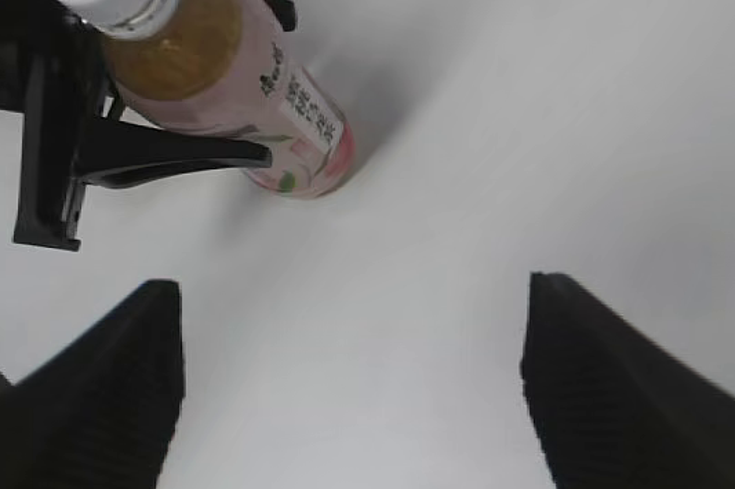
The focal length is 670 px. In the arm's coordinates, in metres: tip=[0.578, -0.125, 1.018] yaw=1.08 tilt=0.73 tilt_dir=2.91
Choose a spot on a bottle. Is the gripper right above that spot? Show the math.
Bottle: at (228, 86)
Spot straight below the gripper: (449, 355)
Error right in the picture ≈ -0.057 m
Error up in the picture ≈ 0.083 m
Picture right, in the arm's axes = (cos(yaw), sin(yaw)) = (cos(1.08), sin(1.08)) = (0.471, 0.882)
Picture up, in the arm's axes = (-sin(yaw), cos(yaw)) = (-0.882, 0.471)
Move = error right × picture right + error up × picture up = -0.057 × (0.471, 0.882) + 0.083 × (-0.882, 0.471) = (-0.100, -0.011) m
Target = tip + move = (0.578, -0.125) + (-0.100, -0.011) = (0.478, -0.136) m
Length of the move = √((-0.100)² + (-0.011)²) = 0.101 m
Lined up (within 0.02 m)? 0.101 ≥ 0.02, so no
